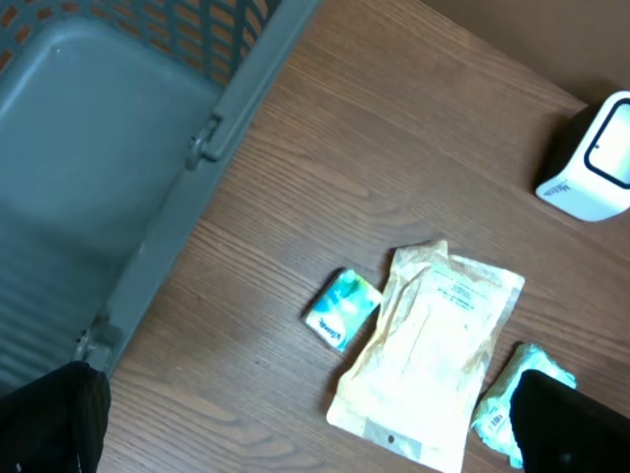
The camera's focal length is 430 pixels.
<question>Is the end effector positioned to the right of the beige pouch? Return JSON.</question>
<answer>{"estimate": false}</answer>
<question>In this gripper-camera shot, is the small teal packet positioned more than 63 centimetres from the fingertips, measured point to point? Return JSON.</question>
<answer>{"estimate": false}</answer>
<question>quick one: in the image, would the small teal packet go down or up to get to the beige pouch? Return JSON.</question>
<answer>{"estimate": "down"}</answer>
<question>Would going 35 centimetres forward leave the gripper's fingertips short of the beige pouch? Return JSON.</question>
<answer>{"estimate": false}</answer>
